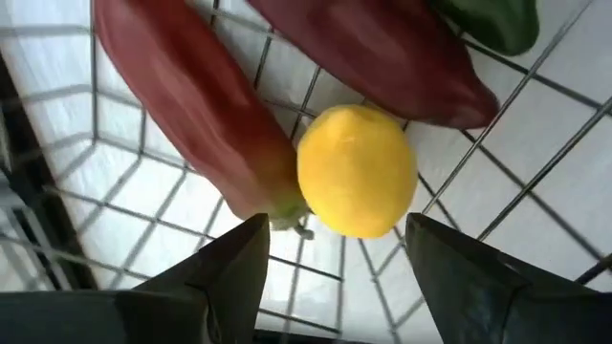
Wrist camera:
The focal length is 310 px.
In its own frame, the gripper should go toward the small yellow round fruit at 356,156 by 8 mm right and 20 mm up.
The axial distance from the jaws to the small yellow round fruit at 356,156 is 22 mm.
